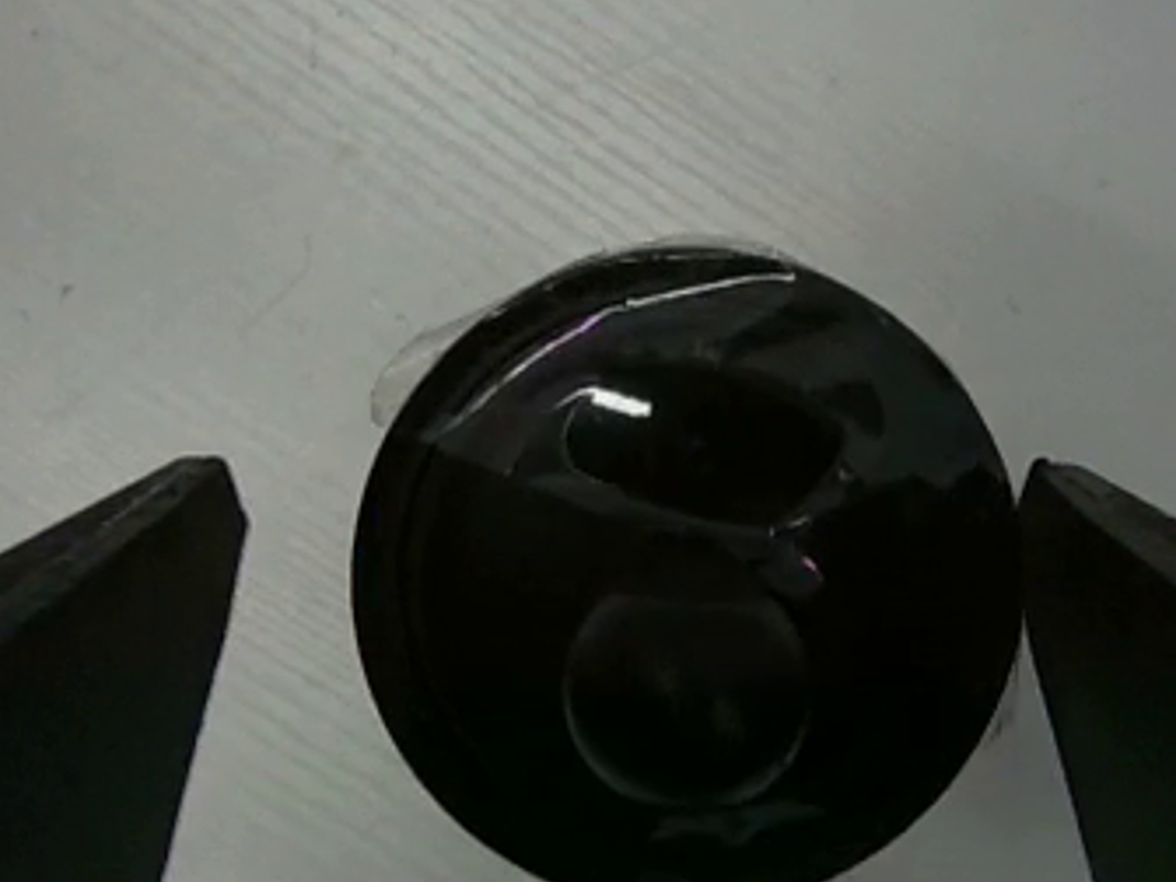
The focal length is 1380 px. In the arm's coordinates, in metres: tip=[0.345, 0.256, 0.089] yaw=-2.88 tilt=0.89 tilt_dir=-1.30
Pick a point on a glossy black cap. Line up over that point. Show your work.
Glossy black cap: at (684, 575)
Where the gripper would land: (617, 488)
Error right in the image ≈ 0.006 m
Error up in the image ≈ -0.005 m
Image right, in the arm's axes = (cos(yaw), sin(yaw)) = (cos(-2.88), sin(-2.88)) = (-0.966, -0.259)
Image up, in the arm's axes = (-sin(yaw), cos(yaw)) = (0.259, -0.966)
Move = error right * image right + error up * image up = 0.006 * (-0.966, -0.259) + (-0.005) * (0.259, -0.966) = (-0.007, 0.003) m
Target = tip + move = (0.345, 0.256) + (-0.007, 0.003) = (0.338, 0.259) m
Distance to move = sqrt((-0.007)^2 + 0.003^2) = 0.008 m
Lined up before moving (within 0.02 m)? 0.008 < 0.02, so yes
